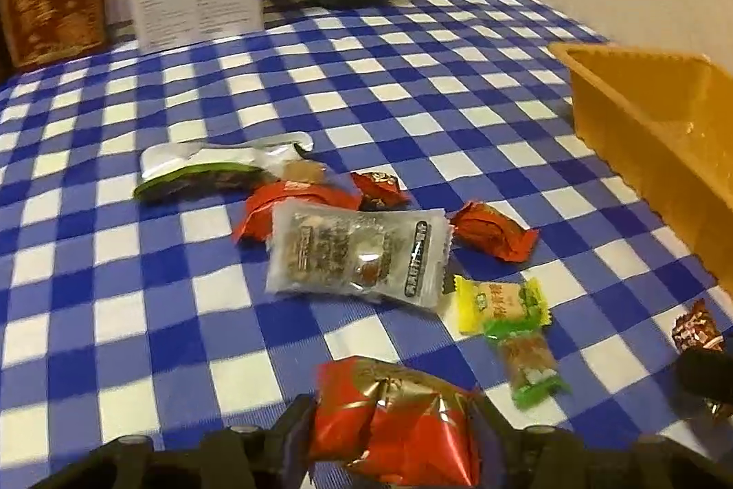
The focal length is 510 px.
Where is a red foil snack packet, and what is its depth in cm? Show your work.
Position in the image: (398, 421)
Endpoints: (391, 485), (406, 368)
Size in pixels = √((406 - 391)² + (485 - 368)²) = 118 px
Actual size ≈ 3.4 cm
Depth = focal length · actual size / size in pixels = 510 · 3.4 / 118 = 14.7 cm
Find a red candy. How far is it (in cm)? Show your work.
Position in the image: (493, 229)
Endpoints: (454, 213), (531, 253)
Size in pixels = √((531 - 454)² + (253 - 213)²) = 87 px
Actual size ≈ 4.7 cm
Depth = focal length · actual size / size in pixels = 510 · 4.7 / 87 = 27.6 cm
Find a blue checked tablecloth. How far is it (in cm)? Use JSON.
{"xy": [64, 274], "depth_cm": 24.3}
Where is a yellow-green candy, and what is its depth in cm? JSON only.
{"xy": [501, 303], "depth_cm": 23.9}
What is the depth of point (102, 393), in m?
0.199
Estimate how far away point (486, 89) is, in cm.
41.7
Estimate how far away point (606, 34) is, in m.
0.559
